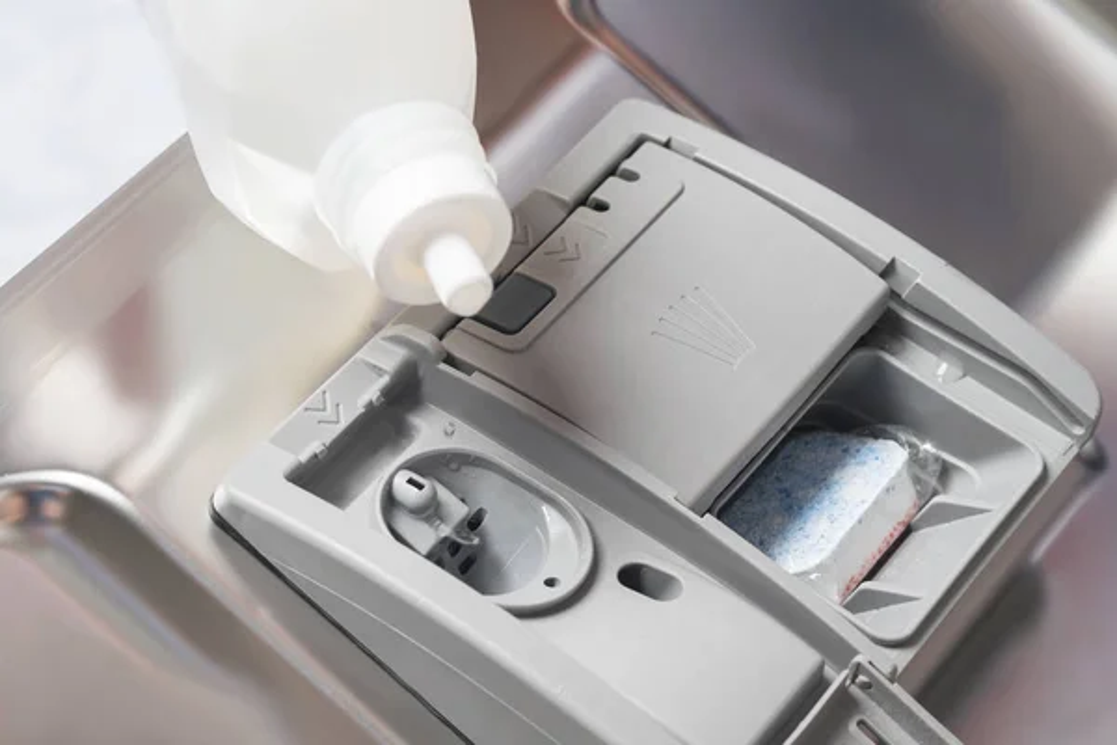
Measure the straight-line distance from the bottle nozzle located at x=457, y=274 to the dispenser lid located at x=678, y=319. Tell me briefly.
Approximately 6.2 centimetres.
Hey, how wide's the bottle nozzle? Tell me briefly.
Best guess: 0.9 centimetres.
Looking at this photo, what's the depth of the black button? Tell me briefly.
Roughly 42.1 centimetres.
What's the dispenser lid's width? Tell me briefly.
Around 6.8 centimetres across.
